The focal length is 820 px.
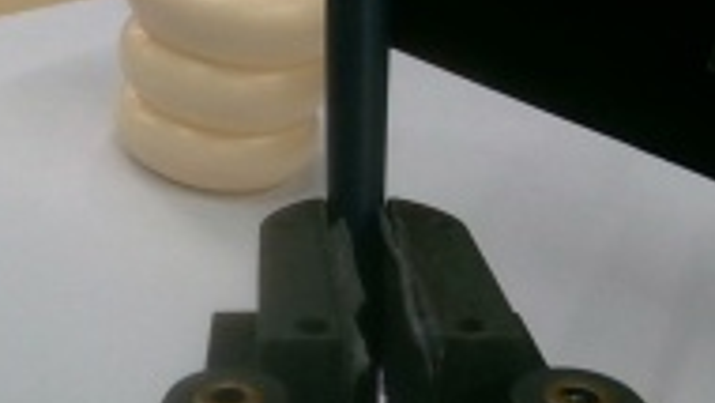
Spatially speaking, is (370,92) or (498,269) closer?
(370,92)

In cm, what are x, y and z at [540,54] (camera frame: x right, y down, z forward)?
(21.4, -17.4, 100.0)

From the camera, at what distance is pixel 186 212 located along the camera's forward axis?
1.193 feet

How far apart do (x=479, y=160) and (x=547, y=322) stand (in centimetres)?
14.2

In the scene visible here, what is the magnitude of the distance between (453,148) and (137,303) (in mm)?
239

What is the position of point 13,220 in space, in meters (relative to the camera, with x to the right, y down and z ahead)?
(-0.143, 0.008, 0.327)

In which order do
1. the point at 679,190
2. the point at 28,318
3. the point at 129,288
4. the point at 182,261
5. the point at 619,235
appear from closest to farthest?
the point at 28,318 → the point at 129,288 → the point at 182,261 → the point at 619,235 → the point at 679,190

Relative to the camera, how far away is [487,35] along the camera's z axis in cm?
103.2

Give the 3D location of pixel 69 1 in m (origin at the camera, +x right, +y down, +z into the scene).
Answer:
(-0.214, -0.148, 0.592)

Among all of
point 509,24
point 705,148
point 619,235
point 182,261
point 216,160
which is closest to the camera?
point 182,261

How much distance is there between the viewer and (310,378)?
0.232ft

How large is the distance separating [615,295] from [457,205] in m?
0.09

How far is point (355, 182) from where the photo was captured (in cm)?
9.1

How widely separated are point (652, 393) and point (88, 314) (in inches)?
8.80

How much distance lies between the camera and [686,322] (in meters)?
0.39

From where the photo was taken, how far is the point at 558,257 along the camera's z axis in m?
0.41

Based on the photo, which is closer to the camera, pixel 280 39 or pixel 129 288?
pixel 129 288

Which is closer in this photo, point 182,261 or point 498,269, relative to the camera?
point 182,261

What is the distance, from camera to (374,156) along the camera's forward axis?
92 mm

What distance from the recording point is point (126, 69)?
1.200 ft

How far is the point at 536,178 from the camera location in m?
0.48

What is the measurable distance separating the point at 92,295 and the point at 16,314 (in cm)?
2.9

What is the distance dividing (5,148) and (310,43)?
152 millimetres
